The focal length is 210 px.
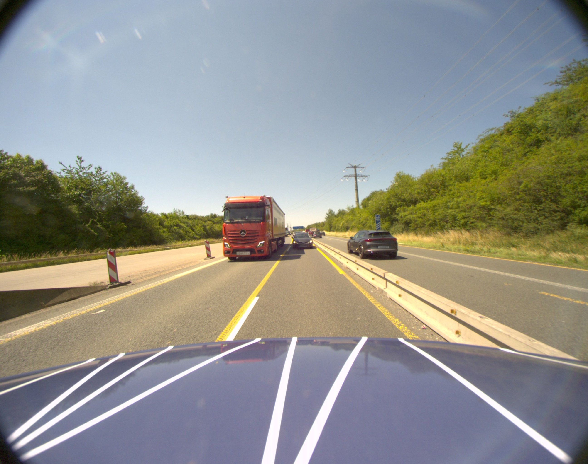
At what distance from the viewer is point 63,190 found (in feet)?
88.8

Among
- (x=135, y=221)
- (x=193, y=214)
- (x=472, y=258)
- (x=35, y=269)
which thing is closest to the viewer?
(x=472, y=258)

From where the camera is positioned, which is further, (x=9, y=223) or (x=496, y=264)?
(x=9, y=223)

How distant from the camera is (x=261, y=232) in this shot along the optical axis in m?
11.2

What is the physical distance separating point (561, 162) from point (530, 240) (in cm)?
440

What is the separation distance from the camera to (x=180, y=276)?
28.0 ft

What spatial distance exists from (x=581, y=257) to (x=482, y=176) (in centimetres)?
1111

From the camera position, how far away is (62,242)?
25049 mm

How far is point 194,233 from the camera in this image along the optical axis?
177ft

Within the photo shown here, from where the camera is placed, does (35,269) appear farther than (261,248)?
Yes

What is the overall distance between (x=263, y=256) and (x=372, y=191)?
5418cm

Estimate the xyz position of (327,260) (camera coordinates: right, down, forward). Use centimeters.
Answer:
(181, 146, 1158)

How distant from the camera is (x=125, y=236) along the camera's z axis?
33.8 metres

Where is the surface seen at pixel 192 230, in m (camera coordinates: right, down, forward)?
(-27.25, -0.99, 54.79)

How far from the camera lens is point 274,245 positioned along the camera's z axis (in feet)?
48.9

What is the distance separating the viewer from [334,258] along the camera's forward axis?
11.3m

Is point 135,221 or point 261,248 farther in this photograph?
point 135,221

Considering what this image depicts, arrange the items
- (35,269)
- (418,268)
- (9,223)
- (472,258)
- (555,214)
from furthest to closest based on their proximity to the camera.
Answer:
1. (9,223)
2. (35,269)
3. (555,214)
4. (472,258)
5. (418,268)

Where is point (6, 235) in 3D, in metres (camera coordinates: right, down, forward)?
(-29.65, 0.18, 21.17)

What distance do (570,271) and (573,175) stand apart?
231 inches

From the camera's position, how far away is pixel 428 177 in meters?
22.2

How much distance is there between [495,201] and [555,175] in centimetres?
324

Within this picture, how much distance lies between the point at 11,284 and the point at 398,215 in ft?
111
